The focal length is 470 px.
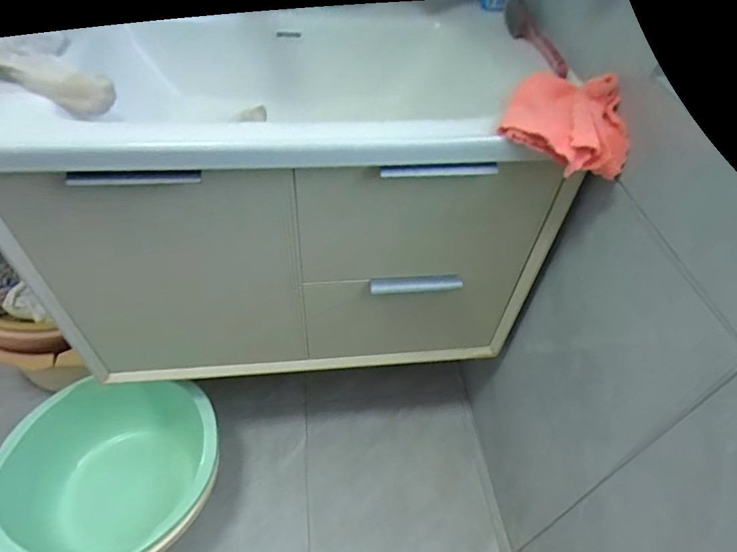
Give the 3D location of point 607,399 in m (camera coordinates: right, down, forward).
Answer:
(0.328, 0.169, 0.646)

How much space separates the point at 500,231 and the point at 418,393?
611mm

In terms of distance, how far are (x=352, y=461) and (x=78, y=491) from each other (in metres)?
0.616

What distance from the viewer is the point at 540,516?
0.862 metres

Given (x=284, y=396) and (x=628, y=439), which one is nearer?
(x=628, y=439)

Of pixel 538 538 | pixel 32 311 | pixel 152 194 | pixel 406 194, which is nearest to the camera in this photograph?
pixel 152 194

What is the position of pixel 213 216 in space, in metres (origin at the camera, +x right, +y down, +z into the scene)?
(-0.206, -0.079, 0.622)

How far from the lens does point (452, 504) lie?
1.048m

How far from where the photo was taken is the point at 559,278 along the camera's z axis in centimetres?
74.9

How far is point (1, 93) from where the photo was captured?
55.7 cm

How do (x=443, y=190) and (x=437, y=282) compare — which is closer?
(x=443, y=190)

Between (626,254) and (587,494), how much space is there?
14.44 inches

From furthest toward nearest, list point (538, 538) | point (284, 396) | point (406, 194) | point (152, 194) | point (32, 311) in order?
point (284, 396) > point (32, 311) > point (538, 538) > point (406, 194) > point (152, 194)

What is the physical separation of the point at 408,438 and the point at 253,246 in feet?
2.255

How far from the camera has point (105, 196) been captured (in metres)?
0.579

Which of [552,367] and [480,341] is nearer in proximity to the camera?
[552,367]

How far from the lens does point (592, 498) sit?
68.3 cm

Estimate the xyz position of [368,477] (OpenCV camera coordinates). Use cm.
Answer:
(0.1, 46.7, 109.1)

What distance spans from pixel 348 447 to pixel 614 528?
632mm

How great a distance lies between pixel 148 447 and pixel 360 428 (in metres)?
0.493

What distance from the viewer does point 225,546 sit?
98.1cm

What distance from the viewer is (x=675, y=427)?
520mm

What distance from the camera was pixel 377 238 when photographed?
717 millimetres
